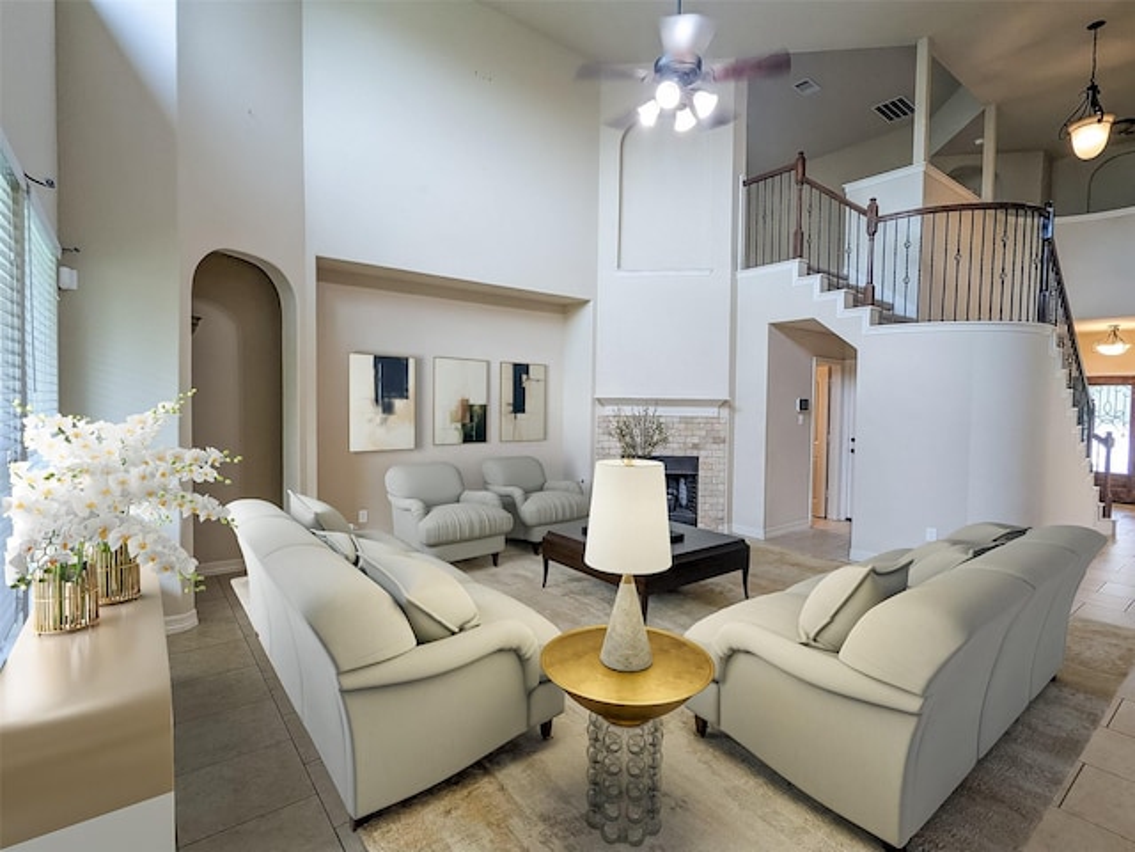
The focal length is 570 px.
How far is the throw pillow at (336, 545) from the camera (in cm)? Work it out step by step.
Edges: (312, 530), (358, 562)
Physical size: about 25.5 cm
Size in the image = sqrt((358 - 312)^2 + (562 - 530)^2) = 56 px
Depth = focal length * physical size / size in the image = 570 * 25.5 / 56 = 259.6 cm
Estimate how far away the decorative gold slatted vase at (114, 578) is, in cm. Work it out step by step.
Edges: (121, 545), (121, 603)
Physical size: about 19.6 cm
Size in the image = 603 - 545 = 58 px
Depth = focal length * physical size / size in the image = 570 * 19.6 / 58 = 192.6 cm
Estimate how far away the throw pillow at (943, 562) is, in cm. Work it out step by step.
Edges: (907, 580), (975, 547)
Physical size: about 35.6 cm
Size in the image = sqrt((975 - 907)^2 + (580 - 547)^2) = 76 px
Depth = focal length * physical size / size in the image = 570 * 35.6 / 76 = 267.0 cm
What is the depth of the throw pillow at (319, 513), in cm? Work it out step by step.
Edges: (287, 504), (352, 527)
Physical size: about 38.8 cm
Size in the image = sqrt((352 - 287)^2 + (527 - 504)^2) = 69 px
Depth = focal length * physical size / size in the image = 570 * 38.8 / 69 = 320.5 cm
